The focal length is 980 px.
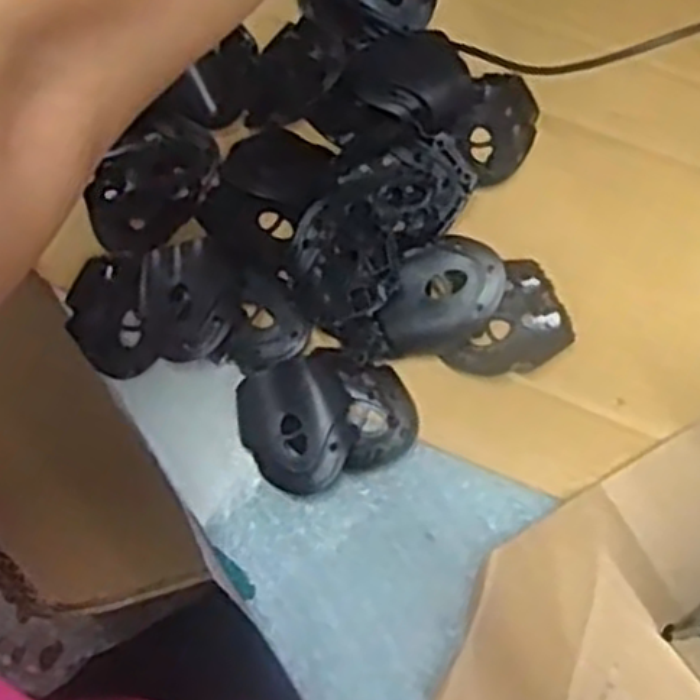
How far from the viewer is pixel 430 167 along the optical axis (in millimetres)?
462

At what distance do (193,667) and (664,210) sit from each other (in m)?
0.41

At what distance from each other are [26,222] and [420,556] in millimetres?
247

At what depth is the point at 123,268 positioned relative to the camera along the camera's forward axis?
48.1 cm

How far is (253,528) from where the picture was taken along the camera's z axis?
17.71 inches

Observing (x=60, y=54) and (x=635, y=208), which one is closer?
(x=60, y=54)

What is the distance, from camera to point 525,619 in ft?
1.35

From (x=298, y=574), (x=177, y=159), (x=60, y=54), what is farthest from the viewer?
(x=177, y=159)

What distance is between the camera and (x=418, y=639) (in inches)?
16.66

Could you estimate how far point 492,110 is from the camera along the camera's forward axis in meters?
0.50

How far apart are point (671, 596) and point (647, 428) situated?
0.07 meters

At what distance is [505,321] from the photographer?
46.5 cm

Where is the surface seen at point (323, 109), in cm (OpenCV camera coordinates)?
(-1.3, -11.8, 48.7)

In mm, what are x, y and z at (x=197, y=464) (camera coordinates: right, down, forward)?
(-71, 54, 459)

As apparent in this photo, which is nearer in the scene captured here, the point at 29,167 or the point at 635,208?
the point at 29,167

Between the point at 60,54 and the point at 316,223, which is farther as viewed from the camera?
the point at 316,223

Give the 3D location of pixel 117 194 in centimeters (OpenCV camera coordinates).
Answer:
(-11.3, -7.5, 48.5)

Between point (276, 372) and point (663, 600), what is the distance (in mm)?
196

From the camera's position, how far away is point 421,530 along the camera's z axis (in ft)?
1.45

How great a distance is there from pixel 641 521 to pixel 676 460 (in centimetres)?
3.2

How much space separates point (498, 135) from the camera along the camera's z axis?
0.50 metres

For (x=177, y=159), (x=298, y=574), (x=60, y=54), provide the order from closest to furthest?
1. (x=60, y=54)
2. (x=298, y=574)
3. (x=177, y=159)
